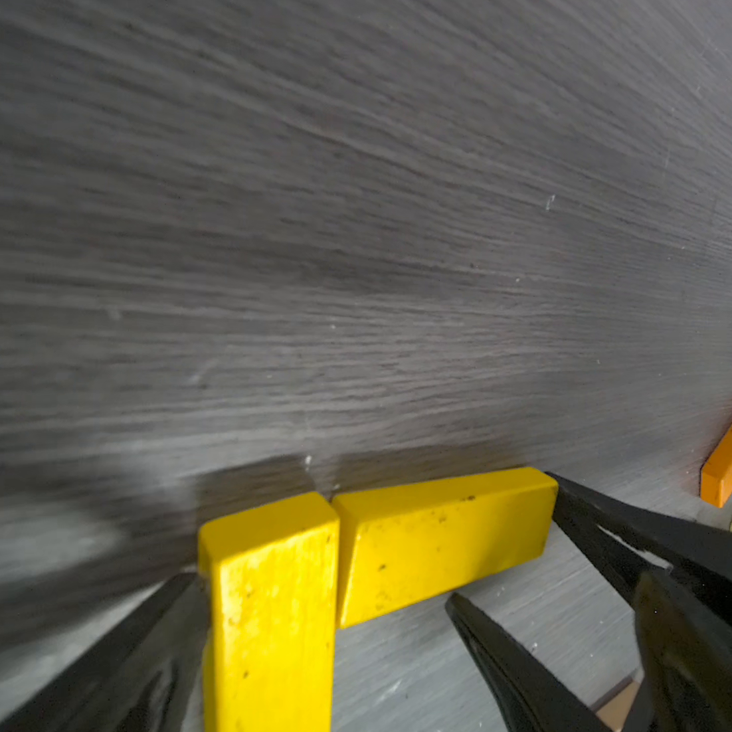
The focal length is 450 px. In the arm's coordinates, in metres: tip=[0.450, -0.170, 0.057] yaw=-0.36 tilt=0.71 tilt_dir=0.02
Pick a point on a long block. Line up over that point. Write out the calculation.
Long block: pixel (271, 640)
Going straight down, the gripper lands at: (352, 545)
Error right in the image: about -0.023 m
Error up in the image: about -0.011 m
Image right, in the arm's axes = (cos(yaw), sin(yaw)) = (cos(-0.36), sin(-0.36)) = (0.936, -0.352)
Image up, in the arm's axes = (-sin(yaw), cos(yaw)) = (0.352, 0.936)
Move = error right * image right + error up * image up = -0.023 * (0.936, -0.352) + (-0.011) * (0.352, 0.936) = (-0.025, -0.002) m
Goal = tip + move = (0.450, -0.170) + (-0.025, -0.002) = (0.425, -0.172) m
Distance to move = sqrt((-0.025)^2 + (-0.002)^2) = 0.025 m
Lined up to begin with (within 0.02 m)? 0.025 >= 0.02, so no
